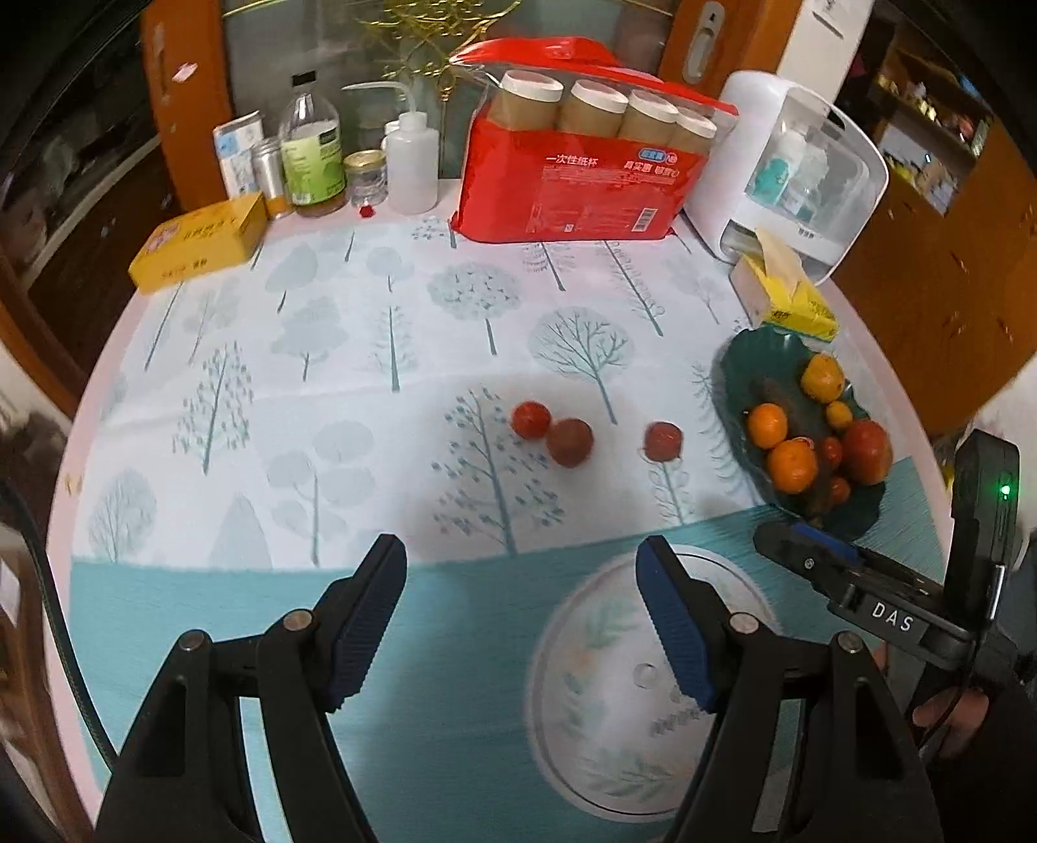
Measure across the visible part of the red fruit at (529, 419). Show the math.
Physical span ≈ 2.7 cm
Edge pixels: (511, 416), (550, 424)
Apparent span = √((550 − 511)² + (424 − 416)²) = 40 px
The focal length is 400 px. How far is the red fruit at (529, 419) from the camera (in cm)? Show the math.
Depth = focal length × physical span ÷ apparent span = 400 × 2.7 ÷ 40 = 27.0 cm
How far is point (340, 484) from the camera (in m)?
0.252
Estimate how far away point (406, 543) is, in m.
0.241
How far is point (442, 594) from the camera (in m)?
0.228
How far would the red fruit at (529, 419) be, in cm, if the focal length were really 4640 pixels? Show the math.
Depth = focal length × physical span ÷ apparent span = 4640 × 2.7 ÷ 40 = 313.2 cm
